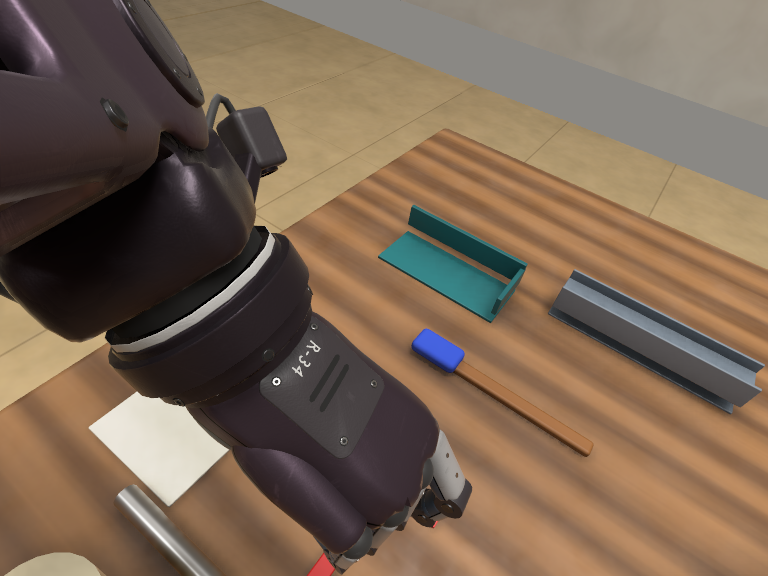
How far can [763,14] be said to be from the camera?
8.897 feet

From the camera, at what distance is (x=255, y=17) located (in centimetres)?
318.0

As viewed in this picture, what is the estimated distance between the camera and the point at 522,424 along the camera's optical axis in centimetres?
39.0

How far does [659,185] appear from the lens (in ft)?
7.42

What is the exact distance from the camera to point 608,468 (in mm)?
372

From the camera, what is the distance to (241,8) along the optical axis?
327.0 cm

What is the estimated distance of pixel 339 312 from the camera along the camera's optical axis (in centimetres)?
45.0

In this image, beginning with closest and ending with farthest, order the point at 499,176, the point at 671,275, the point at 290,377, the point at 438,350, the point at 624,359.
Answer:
the point at 290,377
the point at 438,350
the point at 624,359
the point at 671,275
the point at 499,176

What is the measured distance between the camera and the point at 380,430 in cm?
16.7

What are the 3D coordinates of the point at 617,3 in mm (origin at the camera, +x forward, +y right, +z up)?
(3081, 1535, 1870)

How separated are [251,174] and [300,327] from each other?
0.08 metres

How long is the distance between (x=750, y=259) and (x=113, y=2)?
240.1cm

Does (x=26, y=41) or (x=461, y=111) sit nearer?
(x=26, y=41)

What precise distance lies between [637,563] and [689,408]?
0.16 metres

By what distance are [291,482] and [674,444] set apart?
14.77 inches

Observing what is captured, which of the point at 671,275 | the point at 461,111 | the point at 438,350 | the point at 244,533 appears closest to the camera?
the point at 244,533

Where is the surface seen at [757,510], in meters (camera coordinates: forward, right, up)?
(0.364, 0.290, -0.173)

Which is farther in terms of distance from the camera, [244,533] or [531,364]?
[531,364]

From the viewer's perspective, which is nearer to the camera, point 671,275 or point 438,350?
point 438,350

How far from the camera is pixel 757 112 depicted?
2.96 m

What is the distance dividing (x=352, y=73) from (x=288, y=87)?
441 mm

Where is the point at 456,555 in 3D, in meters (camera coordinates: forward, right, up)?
(0.314, 0.049, -0.179)

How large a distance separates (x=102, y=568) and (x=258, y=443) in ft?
0.73
